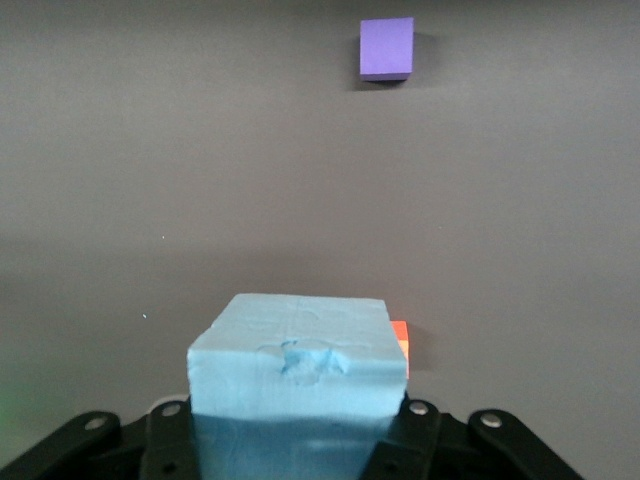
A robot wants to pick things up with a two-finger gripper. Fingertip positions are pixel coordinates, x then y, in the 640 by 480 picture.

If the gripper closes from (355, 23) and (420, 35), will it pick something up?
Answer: Yes

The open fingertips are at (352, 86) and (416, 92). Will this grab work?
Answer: No

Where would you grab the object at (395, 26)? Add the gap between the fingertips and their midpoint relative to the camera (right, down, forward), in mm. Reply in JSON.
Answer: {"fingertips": [[352, 53], [418, 51]], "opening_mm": 82, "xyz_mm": [79, -238, 485]}

